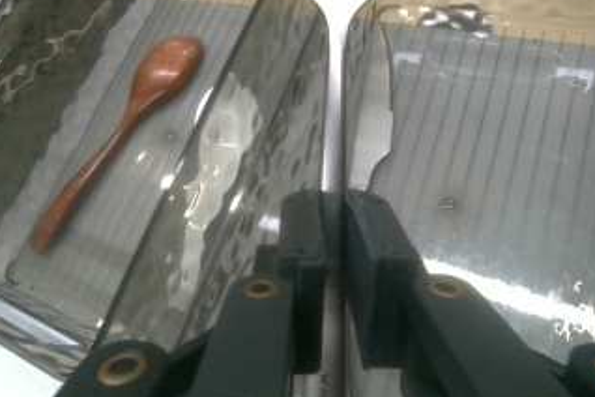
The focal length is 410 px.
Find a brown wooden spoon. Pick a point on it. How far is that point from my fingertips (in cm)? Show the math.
Where the fingertips would meet: pixel (327, 218), depth ≈ 11.2 cm
Brown wooden spoon: pixel (171, 62), depth ≈ 28.1 cm
Forward = object depth - fingertip depth = 28.1 - 11.2 = 16.9 cm
Right of the fingertips ≈ -9.5 cm
Down from the fingertips ≈ -9.8 cm
Straight-line distance = √(forward² + right² + down²) = √(16.9² + (-9.5)² + (-9.8)²) = 21.7 cm
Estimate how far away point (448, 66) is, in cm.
24.2
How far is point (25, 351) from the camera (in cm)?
16.4
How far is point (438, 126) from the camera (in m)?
0.231
